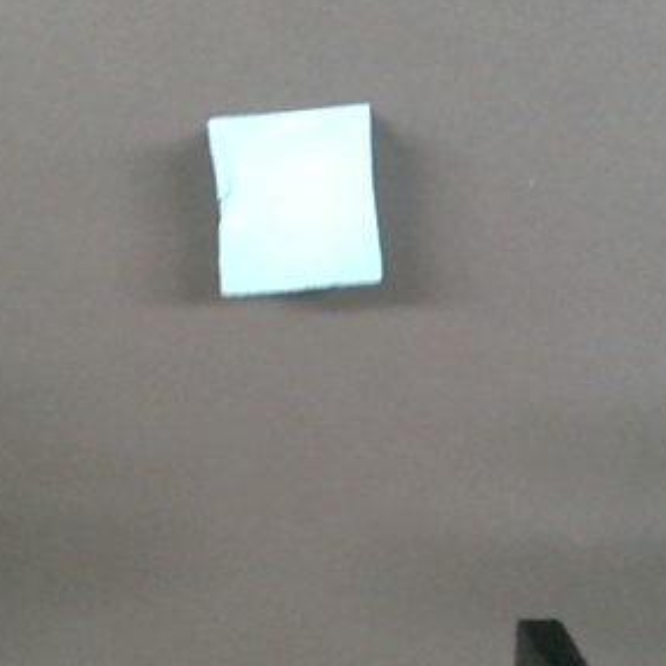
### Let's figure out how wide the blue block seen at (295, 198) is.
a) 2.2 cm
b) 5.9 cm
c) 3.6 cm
b) 5.9 cm

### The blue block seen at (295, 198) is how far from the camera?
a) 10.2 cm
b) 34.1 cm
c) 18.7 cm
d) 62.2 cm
b) 34.1 cm

